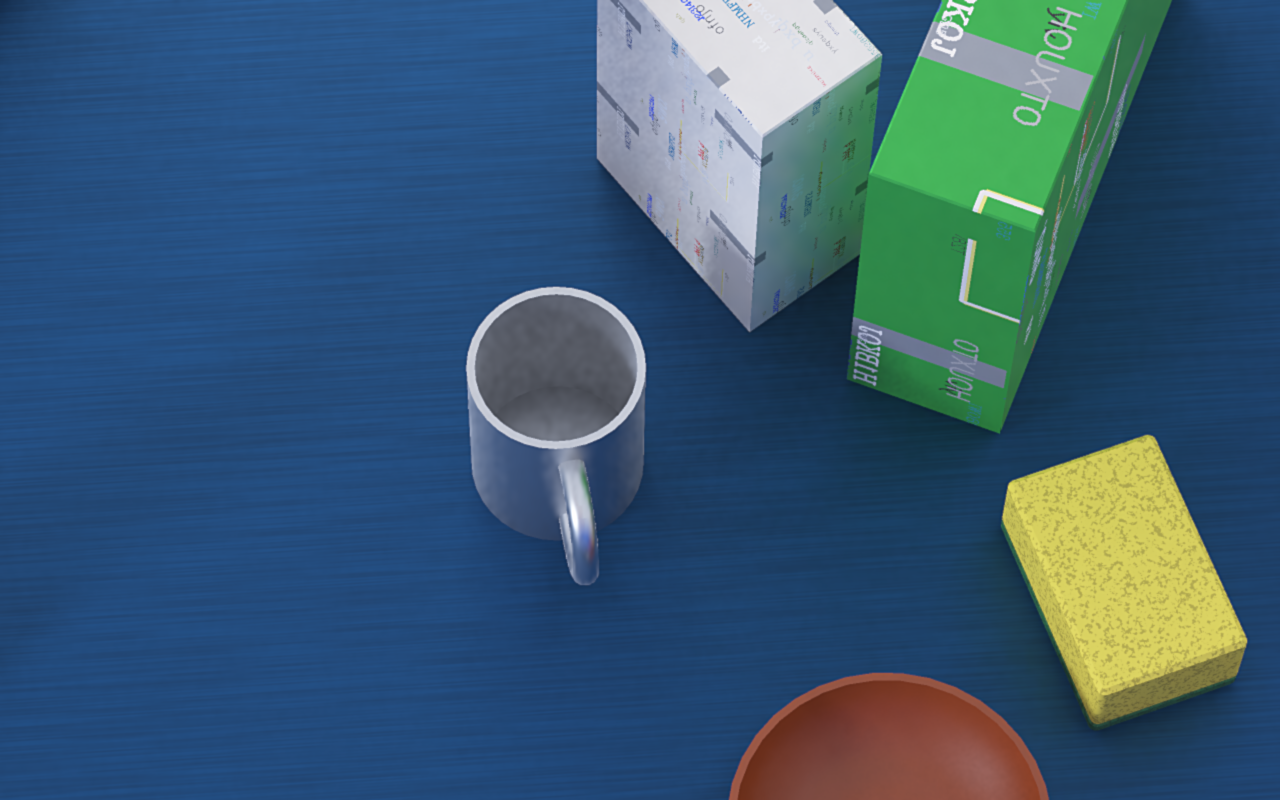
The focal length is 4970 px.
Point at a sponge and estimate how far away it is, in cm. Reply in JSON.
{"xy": [1122, 582], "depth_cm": 187.4}
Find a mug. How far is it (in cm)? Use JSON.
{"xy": [557, 418], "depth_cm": 194.0}
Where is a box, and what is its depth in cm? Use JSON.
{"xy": [741, 136], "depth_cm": 183.1}
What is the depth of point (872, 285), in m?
1.87
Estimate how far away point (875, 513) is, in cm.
192.9
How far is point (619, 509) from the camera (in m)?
1.92
